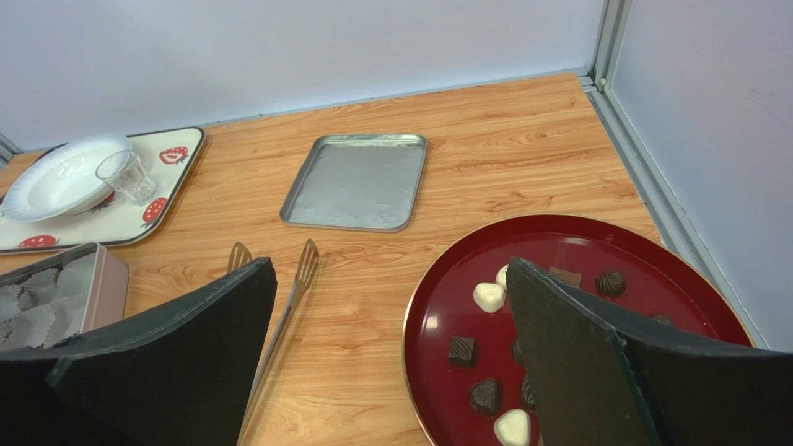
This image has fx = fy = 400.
Query: If this photo were placed immediately to the right of another photo, would the strawberry tray at (116, 222) be closer to the join than to this photo's outer edge?
Result: yes
Query: If this picture were projected onto a screen, which side would the strawberry tray at (116, 222) be on for the audience in front: right or left?
Result: left
